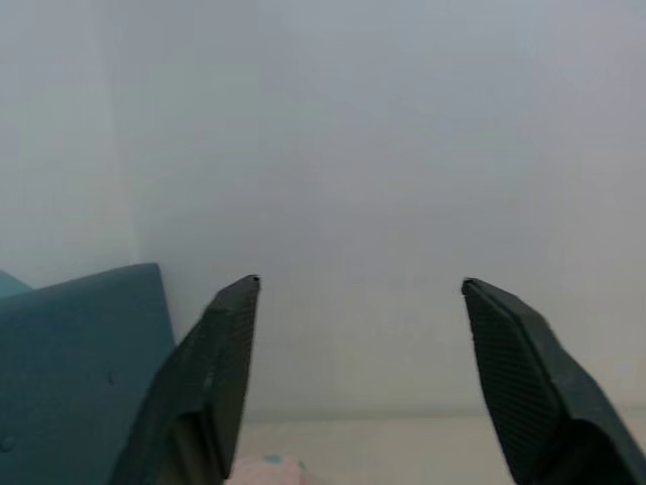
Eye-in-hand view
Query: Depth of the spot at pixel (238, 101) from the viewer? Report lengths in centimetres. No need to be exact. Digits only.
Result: 87
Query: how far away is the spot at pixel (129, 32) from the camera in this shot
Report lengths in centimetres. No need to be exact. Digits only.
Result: 88
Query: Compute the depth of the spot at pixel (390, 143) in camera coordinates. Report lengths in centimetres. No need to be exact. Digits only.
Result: 84
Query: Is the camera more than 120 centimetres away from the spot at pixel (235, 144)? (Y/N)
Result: N
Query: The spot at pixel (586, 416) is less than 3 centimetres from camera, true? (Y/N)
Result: N
